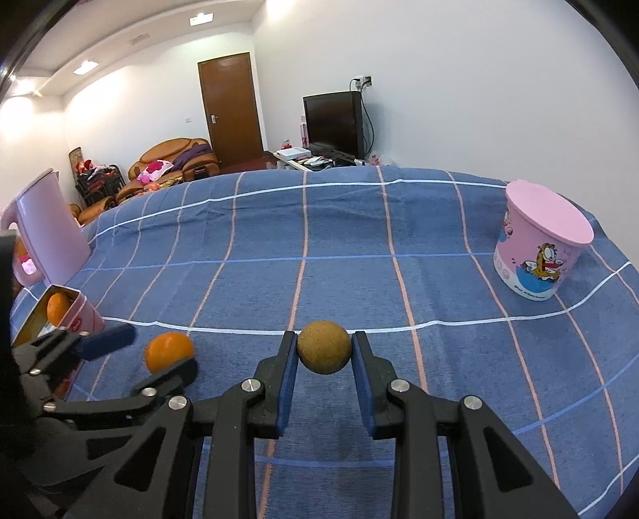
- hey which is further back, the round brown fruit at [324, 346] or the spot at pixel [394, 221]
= spot at pixel [394, 221]
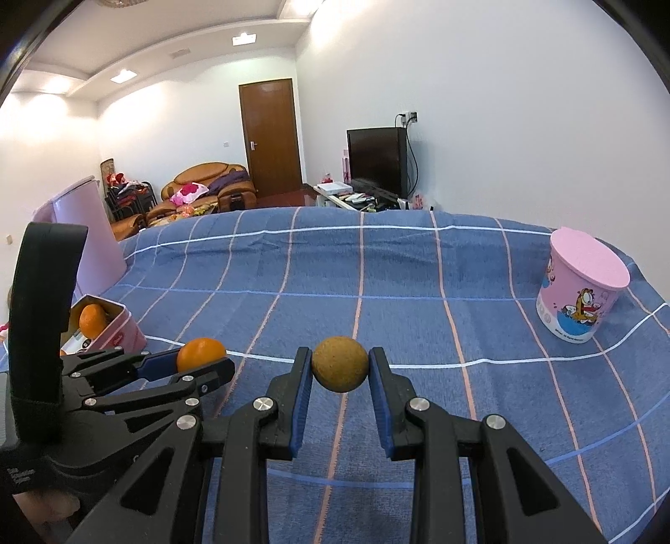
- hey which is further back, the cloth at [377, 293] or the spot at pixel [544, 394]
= cloth at [377, 293]
